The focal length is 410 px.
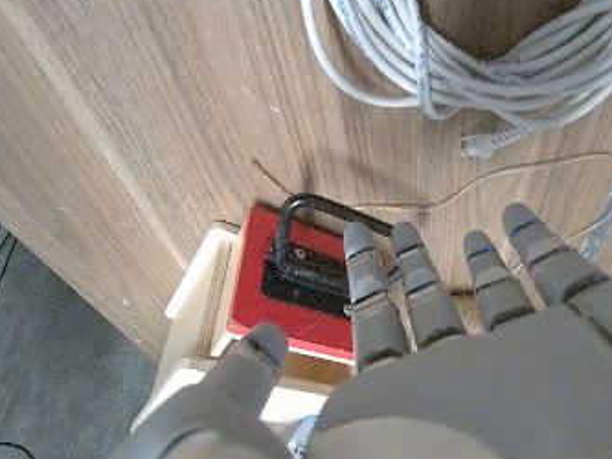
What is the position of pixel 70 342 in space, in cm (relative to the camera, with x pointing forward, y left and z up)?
(118.2, 57.3, -26.5)

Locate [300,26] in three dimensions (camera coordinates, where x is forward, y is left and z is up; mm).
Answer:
(220, 1, 97)

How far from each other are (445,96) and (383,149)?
0.072 metres

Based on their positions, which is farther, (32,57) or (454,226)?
(454,226)

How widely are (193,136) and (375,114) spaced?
0.116 meters

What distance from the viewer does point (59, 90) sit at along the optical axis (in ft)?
0.878

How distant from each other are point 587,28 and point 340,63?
0.419 ft

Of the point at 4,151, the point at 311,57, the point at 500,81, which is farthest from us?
the point at 4,151

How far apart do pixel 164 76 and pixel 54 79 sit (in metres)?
0.060

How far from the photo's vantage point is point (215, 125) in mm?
273

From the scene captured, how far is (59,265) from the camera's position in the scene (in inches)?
15.71

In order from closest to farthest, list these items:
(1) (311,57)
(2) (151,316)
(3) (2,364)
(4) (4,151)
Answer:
(1) (311,57)
(4) (4,151)
(2) (151,316)
(3) (2,364)

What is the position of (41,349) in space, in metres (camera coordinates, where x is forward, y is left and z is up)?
(1.180, 0.636, -0.278)

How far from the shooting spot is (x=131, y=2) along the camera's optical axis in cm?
22.5

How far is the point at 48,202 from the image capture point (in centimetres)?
34.0

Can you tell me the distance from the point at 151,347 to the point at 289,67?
378 mm

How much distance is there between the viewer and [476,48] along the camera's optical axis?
212mm

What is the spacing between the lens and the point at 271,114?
262mm

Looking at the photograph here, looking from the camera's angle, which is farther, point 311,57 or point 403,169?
point 403,169

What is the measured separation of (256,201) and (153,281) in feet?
0.481

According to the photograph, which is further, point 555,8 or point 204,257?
point 204,257

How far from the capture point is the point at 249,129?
0.272 metres

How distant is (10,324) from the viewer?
4.026 ft
